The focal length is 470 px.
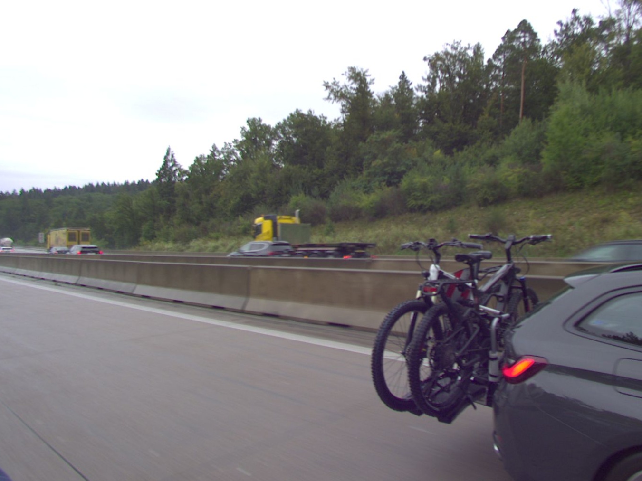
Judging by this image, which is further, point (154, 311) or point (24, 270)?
point (24, 270)

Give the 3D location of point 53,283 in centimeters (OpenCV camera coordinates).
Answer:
(-1163, 180, 2200)

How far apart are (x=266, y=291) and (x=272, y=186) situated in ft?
220

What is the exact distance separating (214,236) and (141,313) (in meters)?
50.7

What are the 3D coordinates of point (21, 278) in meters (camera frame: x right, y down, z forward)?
(-15.72, 1.92, 26.74)

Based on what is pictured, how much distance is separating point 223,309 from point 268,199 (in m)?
67.6

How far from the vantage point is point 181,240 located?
67.6m

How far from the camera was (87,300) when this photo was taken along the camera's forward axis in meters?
15.0

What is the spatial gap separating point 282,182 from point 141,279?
63.0 metres

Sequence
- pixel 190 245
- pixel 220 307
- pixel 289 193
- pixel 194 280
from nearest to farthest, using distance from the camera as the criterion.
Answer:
pixel 220 307 < pixel 194 280 < pixel 190 245 < pixel 289 193

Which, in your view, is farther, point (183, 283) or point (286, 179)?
point (286, 179)

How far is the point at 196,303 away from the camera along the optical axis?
12.2 metres

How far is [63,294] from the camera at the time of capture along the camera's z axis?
1709 centimetres

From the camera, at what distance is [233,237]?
6082 centimetres

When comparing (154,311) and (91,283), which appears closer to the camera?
(154,311)

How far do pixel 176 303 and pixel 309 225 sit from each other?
53.0ft

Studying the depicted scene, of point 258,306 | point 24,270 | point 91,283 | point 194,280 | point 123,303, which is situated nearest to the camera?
point 258,306

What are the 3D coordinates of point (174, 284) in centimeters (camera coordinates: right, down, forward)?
(-396, 117, 1336)

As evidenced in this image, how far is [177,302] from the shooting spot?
12918 mm

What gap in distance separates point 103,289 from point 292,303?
1022 cm

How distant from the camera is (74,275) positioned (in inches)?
796

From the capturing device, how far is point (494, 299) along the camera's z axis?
2.81m

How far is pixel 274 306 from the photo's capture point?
996 cm
